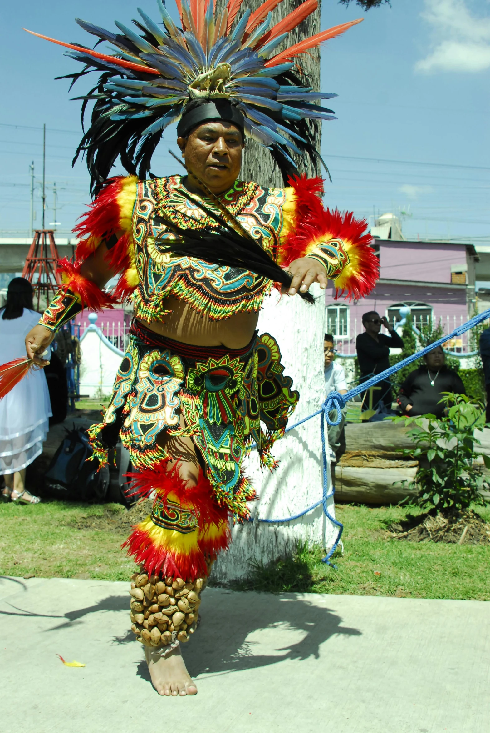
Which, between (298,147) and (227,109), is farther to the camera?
(298,147)

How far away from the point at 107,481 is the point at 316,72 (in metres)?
3.96

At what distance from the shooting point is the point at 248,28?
309cm

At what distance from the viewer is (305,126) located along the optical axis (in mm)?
3184

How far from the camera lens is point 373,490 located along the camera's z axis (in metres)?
6.32

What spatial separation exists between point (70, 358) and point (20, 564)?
278 inches

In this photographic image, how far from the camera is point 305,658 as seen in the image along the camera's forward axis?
2.87m

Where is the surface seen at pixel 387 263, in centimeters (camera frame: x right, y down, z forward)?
(742, -532, 3619)

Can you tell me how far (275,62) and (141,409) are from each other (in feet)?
5.27

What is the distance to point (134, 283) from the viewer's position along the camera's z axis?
9.89 feet

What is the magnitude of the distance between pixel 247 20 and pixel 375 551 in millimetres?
3264

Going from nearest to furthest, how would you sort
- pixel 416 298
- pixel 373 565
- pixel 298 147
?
pixel 298 147 → pixel 373 565 → pixel 416 298

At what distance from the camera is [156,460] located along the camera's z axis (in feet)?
8.71

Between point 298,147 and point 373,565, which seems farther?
point 373,565

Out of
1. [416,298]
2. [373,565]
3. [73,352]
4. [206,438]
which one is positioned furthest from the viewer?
[416,298]

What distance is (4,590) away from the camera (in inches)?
149

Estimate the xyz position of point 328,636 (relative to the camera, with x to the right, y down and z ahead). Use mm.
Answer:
(369, 1193, 3080)

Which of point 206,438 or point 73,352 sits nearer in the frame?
point 206,438

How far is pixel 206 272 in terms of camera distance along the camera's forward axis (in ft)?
8.83

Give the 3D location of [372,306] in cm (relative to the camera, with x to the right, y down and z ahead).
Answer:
(592, -277, 3241)

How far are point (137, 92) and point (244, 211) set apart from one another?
2.23ft

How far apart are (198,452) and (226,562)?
140cm

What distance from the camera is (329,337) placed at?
7.21 m
